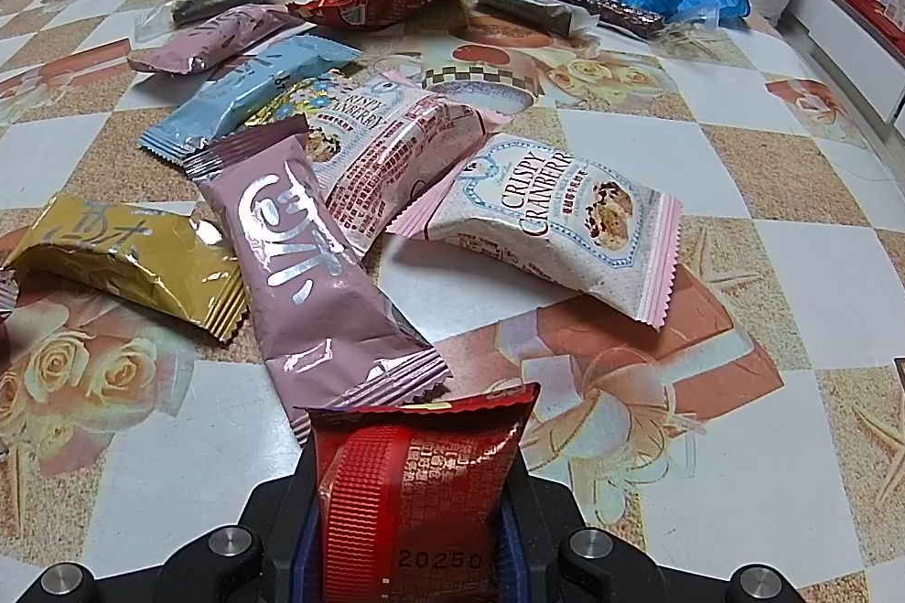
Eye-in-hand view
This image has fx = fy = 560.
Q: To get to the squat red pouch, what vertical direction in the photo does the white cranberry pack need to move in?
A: down
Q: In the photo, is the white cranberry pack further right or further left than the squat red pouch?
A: right
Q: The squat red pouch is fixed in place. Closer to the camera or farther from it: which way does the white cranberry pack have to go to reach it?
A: closer
